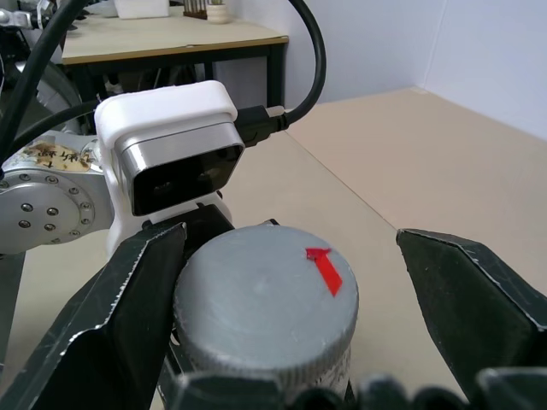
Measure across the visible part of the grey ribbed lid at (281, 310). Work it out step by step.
Actual size ≈ 4.4 cm
Endpoints: (178, 280), (354, 331)
Size in pixels = √((354 - 178)² + (331 - 280)²) = 183 px
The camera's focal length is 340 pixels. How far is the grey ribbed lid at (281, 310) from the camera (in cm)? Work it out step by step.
Depth = focal length × actual size / size in pixels = 340 × 4.4 / 183 = 8.2 cm
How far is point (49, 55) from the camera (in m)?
0.112
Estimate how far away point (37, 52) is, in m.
0.111
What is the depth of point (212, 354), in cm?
7.2
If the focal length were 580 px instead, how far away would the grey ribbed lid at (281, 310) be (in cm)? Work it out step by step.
Depth = focal length × actual size / size in pixels = 580 × 4.4 / 183 = 13.9 cm
